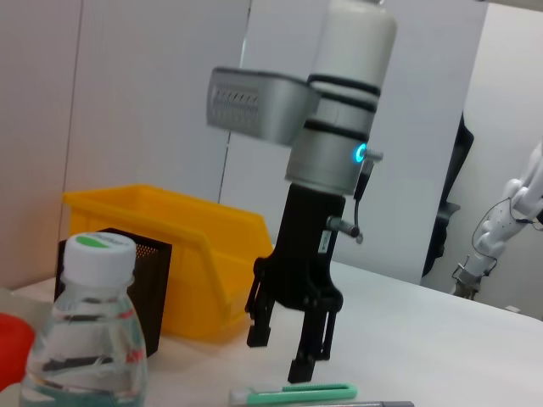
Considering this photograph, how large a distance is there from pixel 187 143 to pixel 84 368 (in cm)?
64.5

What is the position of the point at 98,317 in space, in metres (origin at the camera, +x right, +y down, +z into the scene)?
(-0.078, 0.053, 0.244)

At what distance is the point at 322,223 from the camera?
1.298 feet

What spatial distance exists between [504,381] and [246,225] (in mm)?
338

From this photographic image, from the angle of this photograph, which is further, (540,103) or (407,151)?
(540,103)

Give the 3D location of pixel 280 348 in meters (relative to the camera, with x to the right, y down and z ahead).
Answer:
(0.016, 0.156, 0.562)

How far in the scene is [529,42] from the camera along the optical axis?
237.6 centimetres

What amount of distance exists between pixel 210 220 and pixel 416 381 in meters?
0.298

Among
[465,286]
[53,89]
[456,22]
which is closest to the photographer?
[53,89]

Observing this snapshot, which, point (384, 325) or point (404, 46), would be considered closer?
point (384, 325)

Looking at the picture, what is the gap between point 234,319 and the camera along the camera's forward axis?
1.769 feet

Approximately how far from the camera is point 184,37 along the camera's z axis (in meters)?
0.780

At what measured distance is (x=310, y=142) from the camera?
1.271 feet

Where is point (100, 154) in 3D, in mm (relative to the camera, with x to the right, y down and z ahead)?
(-215, -67, 677)

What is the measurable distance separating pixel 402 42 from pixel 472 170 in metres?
1.830

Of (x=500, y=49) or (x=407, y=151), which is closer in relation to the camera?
(x=407, y=151)

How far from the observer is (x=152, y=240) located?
0.496 meters

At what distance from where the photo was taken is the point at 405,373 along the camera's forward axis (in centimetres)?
55.6

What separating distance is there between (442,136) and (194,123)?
1.365 feet

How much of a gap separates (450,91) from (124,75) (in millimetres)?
521

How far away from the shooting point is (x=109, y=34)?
0.641 metres

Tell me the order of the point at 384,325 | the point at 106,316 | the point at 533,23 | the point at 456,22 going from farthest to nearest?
the point at 533,23 > the point at 456,22 > the point at 384,325 > the point at 106,316

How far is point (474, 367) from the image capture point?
59.9 centimetres
